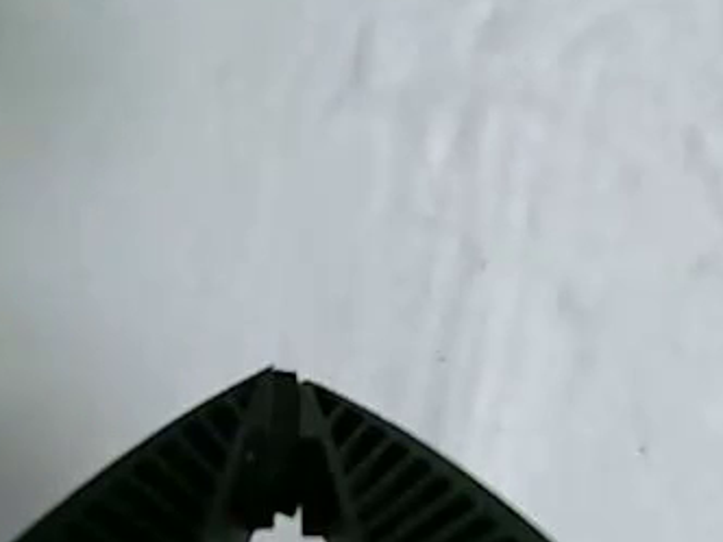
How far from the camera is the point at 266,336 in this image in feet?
0.715

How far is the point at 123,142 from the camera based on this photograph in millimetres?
215

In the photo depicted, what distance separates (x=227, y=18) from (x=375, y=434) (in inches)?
4.59

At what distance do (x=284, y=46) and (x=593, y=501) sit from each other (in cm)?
11.8

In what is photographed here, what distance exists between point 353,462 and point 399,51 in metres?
0.111

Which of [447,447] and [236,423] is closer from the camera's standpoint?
[236,423]

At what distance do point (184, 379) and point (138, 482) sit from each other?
0.372 feet

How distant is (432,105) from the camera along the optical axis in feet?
0.675

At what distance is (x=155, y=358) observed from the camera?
22.2 centimetres

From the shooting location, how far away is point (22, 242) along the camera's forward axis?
8.73 inches

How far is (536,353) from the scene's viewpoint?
21.1cm

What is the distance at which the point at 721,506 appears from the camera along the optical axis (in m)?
0.211

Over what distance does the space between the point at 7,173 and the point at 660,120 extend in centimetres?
14.2

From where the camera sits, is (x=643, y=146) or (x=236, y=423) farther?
(x=643, y=146)

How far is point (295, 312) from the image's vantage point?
0.710ft

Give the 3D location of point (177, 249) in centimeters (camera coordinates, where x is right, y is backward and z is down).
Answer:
(-4.1, -21.8, -0.5)

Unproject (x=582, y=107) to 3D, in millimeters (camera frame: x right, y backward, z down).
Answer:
(45, -202, -33)

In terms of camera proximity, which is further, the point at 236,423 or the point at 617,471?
the point at 617,471

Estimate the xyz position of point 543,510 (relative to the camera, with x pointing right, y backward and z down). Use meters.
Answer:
(0.040, -0.216, 0.052)

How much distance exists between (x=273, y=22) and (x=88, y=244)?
0.064m

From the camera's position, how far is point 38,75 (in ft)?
0.706
